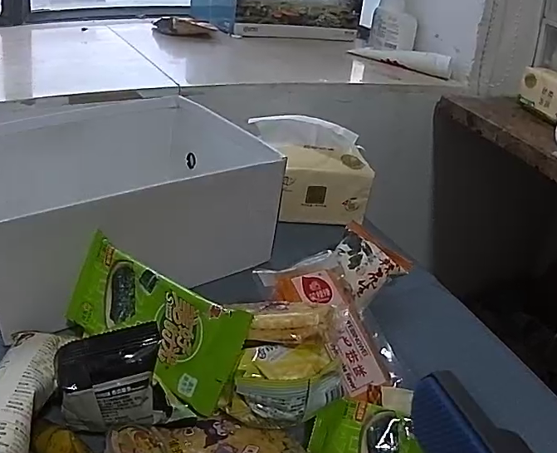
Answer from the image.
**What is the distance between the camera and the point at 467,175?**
39.0 inches

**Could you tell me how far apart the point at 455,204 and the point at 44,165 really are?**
31.5 inches

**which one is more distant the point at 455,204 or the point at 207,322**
The point at 455,204

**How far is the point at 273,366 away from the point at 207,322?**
2.1 inches

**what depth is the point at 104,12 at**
40.1 inches

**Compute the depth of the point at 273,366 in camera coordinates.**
12.8 inches

